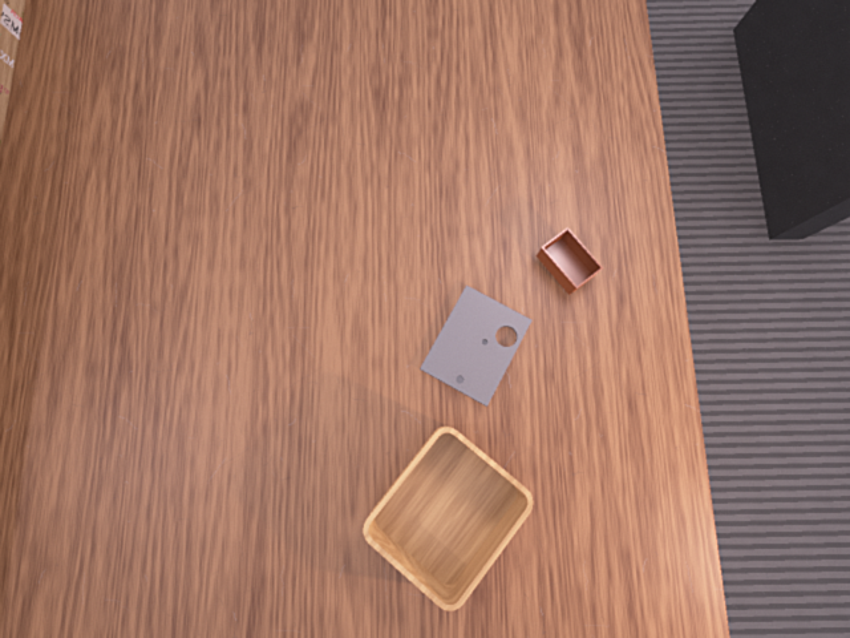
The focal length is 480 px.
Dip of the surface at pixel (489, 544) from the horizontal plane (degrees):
88
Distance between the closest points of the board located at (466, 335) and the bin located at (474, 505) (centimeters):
4.9
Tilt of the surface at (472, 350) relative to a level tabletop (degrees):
0
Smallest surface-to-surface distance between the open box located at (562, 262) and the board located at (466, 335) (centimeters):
6.9
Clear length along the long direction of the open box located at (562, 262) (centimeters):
7.2
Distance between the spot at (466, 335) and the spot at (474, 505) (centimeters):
23.0
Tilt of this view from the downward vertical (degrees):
12
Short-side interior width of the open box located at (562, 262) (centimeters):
4.5
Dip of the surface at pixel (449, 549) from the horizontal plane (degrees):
0
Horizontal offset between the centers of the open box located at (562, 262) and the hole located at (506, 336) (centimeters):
14.1
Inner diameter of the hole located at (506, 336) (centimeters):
3.1
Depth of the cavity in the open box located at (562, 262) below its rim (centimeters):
3.6
